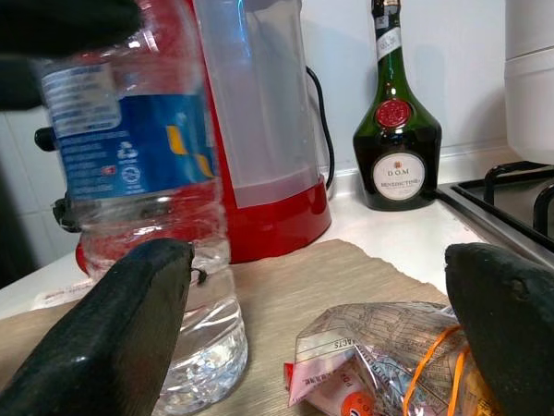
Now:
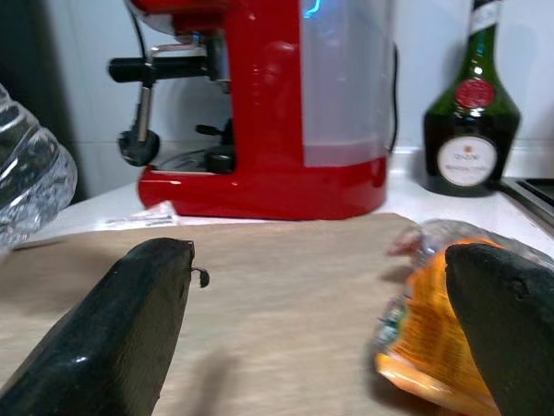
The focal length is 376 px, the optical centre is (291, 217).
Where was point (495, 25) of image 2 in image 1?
[399, 49]
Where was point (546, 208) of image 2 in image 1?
[475, 210]
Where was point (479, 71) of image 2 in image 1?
[394, 92]
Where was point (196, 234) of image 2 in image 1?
hidden
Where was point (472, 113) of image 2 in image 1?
[394, 131]
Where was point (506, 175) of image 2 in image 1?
[440, 182]
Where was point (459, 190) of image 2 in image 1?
[398, 205]
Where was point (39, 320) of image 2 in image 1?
out of view
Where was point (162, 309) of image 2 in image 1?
on the gripper
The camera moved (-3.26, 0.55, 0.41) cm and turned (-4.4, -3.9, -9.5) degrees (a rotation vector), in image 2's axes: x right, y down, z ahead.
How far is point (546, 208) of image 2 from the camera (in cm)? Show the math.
Match in image 1: (475, 210)
Lens distortion: small
With the camera's turn undone = (475, 210) rotated by (4.4, 3.9, 9.5) degrees = (509, 214)
Parallax in x = 509 - 546 = -37 px
Pixels from centre = 509 - 291 = 218 px
Depth = (focal length × move right - pixels from centre × move ahead) / parallax = (376 × (-3.26) - 218 × 0.41) / (-37) = (-1225.76 - 89.38) / (-37) = -1315.14 / (-37) = 35.5 cm
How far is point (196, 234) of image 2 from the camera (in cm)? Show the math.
Match in image 1: hidden, so can't triangulate
Depth ≈ 33.9 cm
